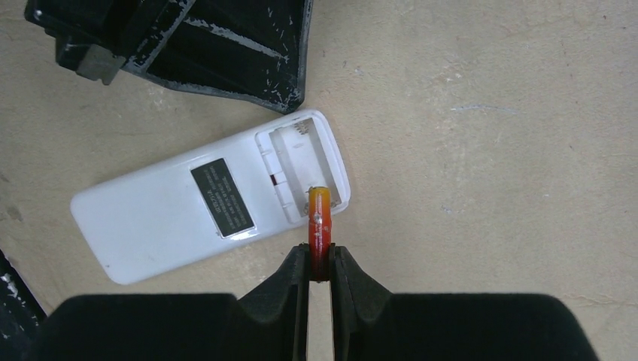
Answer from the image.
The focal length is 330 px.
Of the spot at <55, 241> and the spot at <612, 307>, the one nearer the lens is the spot at <55, 241>.
The direct distance between the spot at <22, 165> and the spot at <612, 307> works out to 35.4 centimetres.
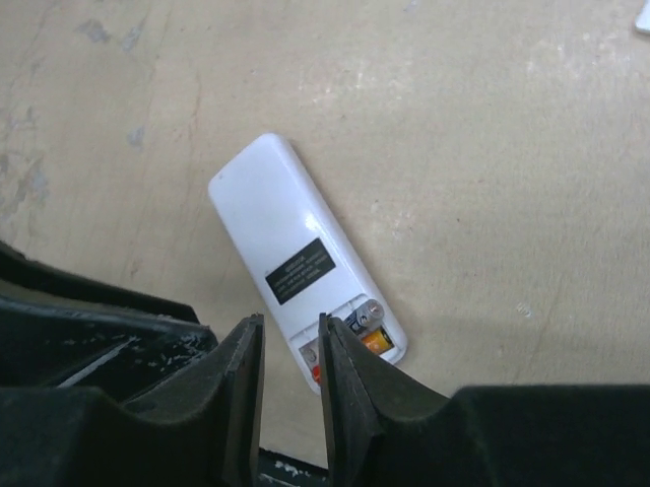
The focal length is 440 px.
The direct distance between the spot at <258, 351> and the spot at <426, 118> works out to 14.0 centimetres.
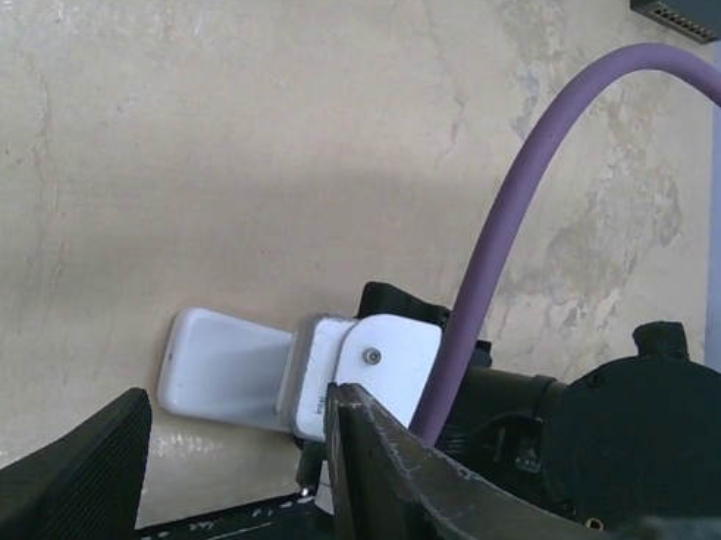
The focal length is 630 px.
The direct distance between the spot at <464, 176> and the spot at <30, 442> works out to 33.3 centimetres.
